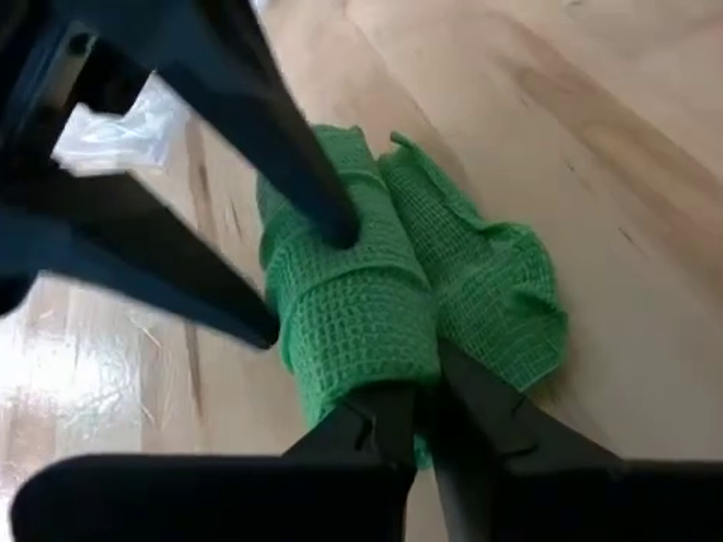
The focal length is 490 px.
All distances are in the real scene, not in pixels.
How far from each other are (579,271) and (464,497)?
58 millimetres

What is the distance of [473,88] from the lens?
0.482 ft

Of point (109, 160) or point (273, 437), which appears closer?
point (273, 437)

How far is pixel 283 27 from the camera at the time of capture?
0.223 meters

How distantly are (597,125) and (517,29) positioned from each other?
0.158 ft

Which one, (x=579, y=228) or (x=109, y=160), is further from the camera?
(x=109, y=160)

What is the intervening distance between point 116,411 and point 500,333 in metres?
0.134

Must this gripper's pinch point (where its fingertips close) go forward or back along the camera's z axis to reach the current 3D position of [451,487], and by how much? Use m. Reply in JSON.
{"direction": "back", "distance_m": 0.029}

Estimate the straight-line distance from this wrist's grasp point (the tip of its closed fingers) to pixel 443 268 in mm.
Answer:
24

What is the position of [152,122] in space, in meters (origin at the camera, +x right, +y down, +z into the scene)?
(-0.107, -0.076, 0.251)

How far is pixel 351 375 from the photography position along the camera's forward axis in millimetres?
84

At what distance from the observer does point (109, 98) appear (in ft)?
0.473

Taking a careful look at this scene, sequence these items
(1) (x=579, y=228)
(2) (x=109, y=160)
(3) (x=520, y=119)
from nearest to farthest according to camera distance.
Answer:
(1) (x=579, y=228) → (3) (x=520, y=119) → (2) (x=109, y=160)

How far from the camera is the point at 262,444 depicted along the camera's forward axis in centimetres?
13.1

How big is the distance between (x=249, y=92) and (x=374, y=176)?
3.5cm

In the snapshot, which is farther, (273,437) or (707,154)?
(273,437)

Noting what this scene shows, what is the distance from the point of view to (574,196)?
0.115m

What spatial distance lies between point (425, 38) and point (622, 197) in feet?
0.309

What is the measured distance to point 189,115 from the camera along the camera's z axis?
0.235 metres

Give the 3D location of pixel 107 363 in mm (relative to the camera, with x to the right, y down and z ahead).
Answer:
(-94, 34, 181)

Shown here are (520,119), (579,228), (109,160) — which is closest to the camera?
(579,228)

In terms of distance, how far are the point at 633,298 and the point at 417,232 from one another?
5.2 centimetres

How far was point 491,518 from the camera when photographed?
6.1 cm

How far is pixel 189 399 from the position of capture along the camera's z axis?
0.499 ft

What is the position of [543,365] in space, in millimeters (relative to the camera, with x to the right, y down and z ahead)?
(38, 20, 100)

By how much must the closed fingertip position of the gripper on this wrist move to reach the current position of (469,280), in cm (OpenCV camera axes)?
(1.3, -1.8, 0.5)

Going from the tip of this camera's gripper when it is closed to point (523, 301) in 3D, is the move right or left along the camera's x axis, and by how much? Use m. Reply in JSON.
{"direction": "right", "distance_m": 0.024}
